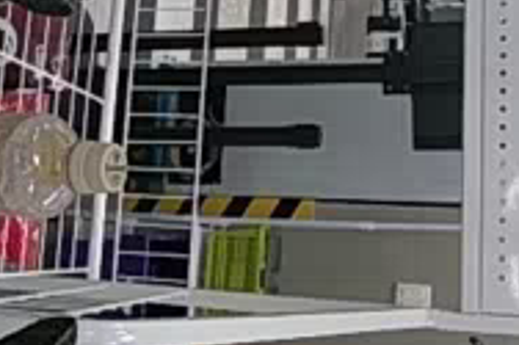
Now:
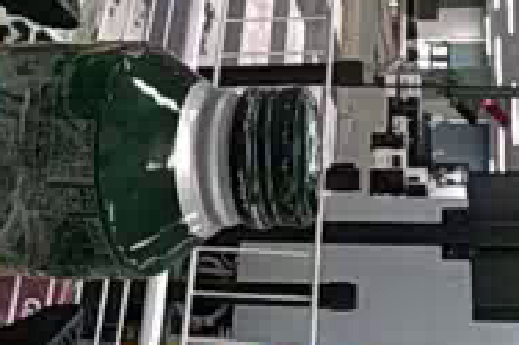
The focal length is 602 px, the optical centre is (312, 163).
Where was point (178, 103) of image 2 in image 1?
out of view
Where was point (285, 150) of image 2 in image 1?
out of view
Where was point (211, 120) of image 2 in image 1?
out of view
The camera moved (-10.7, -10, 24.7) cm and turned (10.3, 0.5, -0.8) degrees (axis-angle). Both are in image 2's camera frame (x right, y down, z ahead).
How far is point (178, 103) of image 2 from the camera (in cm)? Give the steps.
Same point in image 1: out of view, so can't triangulate
Estimated depth ~ 14.6 cm
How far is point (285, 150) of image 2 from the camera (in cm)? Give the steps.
Same point in image 1: out of view, so can't triangulate
Estimated depth ~ 14.5 cm
